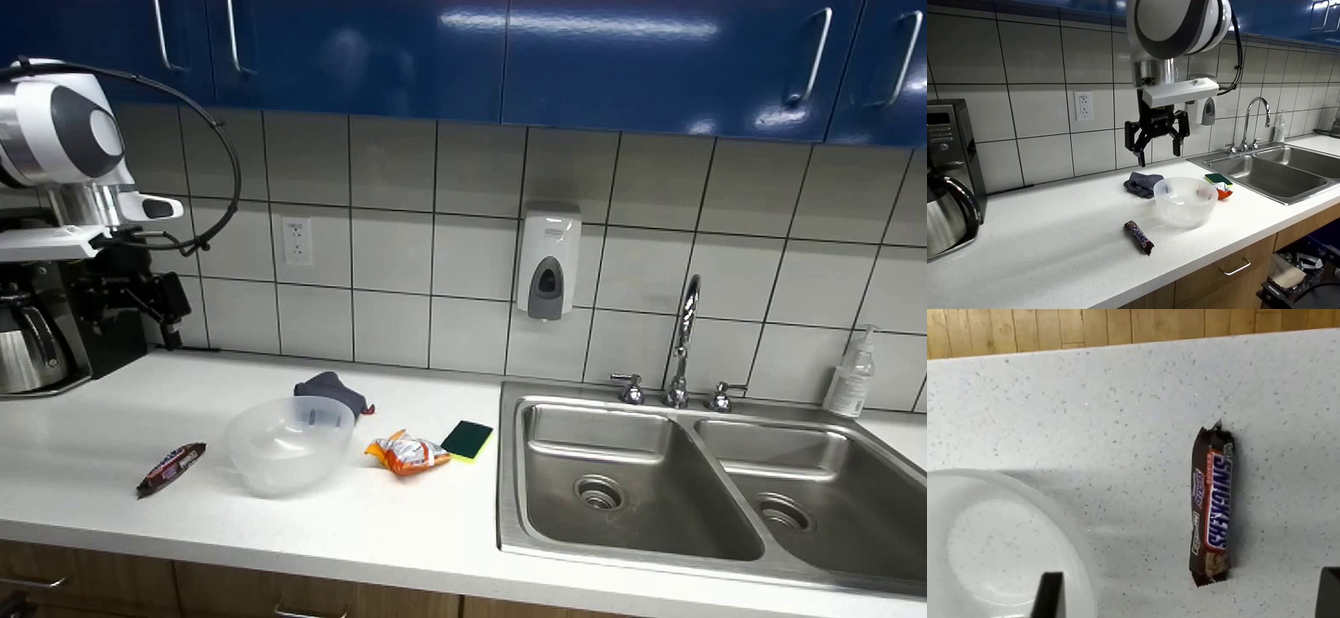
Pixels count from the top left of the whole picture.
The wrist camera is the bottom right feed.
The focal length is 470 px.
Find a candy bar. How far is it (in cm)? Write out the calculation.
Position in the image: (1212, 508)
Opposite edges: (1208, 584), (1214, 425)
Size in pixels = sqrt((1214 - 1208)^2 + (584 - 425)^2) = 159 px
Physical size: about 13.5 cm
Depth = focal length * physical size / size in pixels = 470 * 13.5 / 159 = 39.9 cm
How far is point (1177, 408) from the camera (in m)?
0.367
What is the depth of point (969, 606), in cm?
45.4
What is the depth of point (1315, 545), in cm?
39.6
